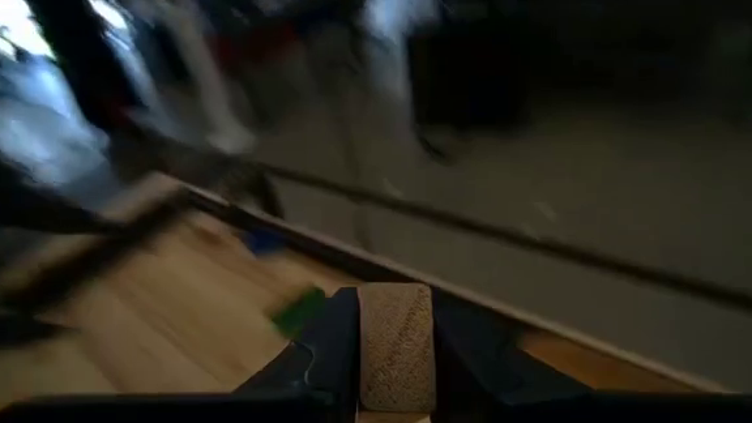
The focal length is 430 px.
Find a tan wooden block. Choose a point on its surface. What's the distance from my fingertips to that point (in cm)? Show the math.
Where the fingertips would meet: pixel (391, 304), depth ≈ 10.9 cm
Tan wooden block: pixel (394, 346), depth ≈ 8.8 cm
Forward = object depth - fingertip depth = 8.8 - 10.9 = -2.1 cm
Right of the fingertips ≈ -0.1 cm
Down from the fingertips ≈ 0.5 cm
Straight-line distance = √(forward² + right² + down²) = √((-2.1)² + (-0.1)² + 0.5²) = 2.2 cm
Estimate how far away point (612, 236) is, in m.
1.579
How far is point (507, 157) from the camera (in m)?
2.154
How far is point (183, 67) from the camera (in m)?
3.534
